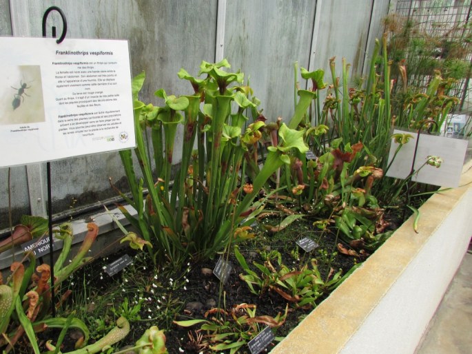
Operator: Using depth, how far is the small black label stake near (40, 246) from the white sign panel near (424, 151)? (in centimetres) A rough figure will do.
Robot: 135 cm
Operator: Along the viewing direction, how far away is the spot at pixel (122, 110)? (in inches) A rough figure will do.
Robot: 45 in
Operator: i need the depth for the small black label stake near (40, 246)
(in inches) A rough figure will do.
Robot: 52 in
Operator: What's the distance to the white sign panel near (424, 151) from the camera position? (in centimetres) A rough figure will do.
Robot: 191 cm
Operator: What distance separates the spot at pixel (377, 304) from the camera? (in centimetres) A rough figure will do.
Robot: 135 cm
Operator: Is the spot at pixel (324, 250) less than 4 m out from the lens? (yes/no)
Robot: yes
